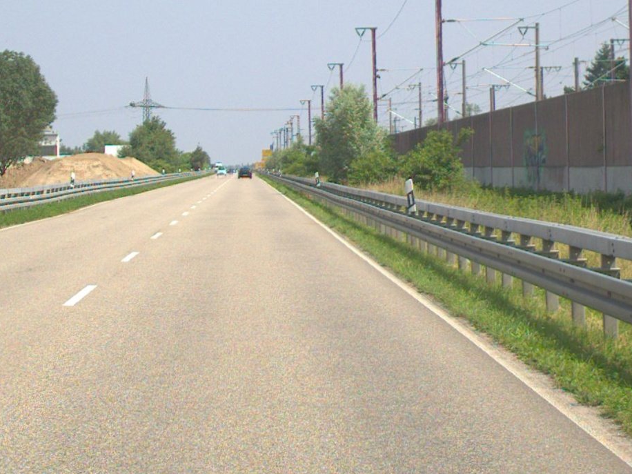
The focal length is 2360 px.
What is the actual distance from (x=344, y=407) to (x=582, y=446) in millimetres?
2305

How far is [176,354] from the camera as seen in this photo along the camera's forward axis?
1880 cm

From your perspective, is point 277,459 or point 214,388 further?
point 214,388

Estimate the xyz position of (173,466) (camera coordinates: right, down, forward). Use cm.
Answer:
(-72, 116, 1202)

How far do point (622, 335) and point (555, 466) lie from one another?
7.81 metres

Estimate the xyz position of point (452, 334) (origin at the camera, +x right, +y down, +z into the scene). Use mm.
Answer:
(1224, 867, 21153)

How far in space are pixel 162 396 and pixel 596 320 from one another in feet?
23.6

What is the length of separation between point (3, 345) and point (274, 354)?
235 cm

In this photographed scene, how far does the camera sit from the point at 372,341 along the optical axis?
20.3m

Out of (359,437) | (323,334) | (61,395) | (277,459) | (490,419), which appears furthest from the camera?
(323,334)

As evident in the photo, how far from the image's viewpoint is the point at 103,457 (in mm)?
12311

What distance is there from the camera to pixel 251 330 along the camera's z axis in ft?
70.8

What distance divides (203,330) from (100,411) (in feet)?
23.1

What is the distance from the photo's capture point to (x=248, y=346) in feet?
64.4

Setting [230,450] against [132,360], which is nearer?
[230,450]

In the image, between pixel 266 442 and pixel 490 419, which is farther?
pixel 490 419

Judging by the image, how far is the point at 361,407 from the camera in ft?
49.0

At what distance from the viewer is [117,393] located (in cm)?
1558

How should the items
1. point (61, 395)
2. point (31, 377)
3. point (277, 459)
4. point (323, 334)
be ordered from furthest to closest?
point (323, 334) > point (31, 377) > point (61, 395) > point (277, 459)

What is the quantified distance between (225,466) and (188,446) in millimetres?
777

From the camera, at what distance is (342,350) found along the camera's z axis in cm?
1928

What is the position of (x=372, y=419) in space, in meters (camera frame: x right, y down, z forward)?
(0.34, 1.09, 14.24)

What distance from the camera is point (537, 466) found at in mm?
12207
